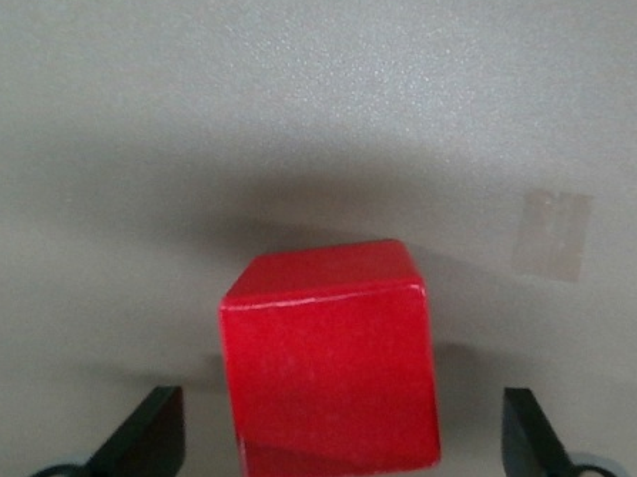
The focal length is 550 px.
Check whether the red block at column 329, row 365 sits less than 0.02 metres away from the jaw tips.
no
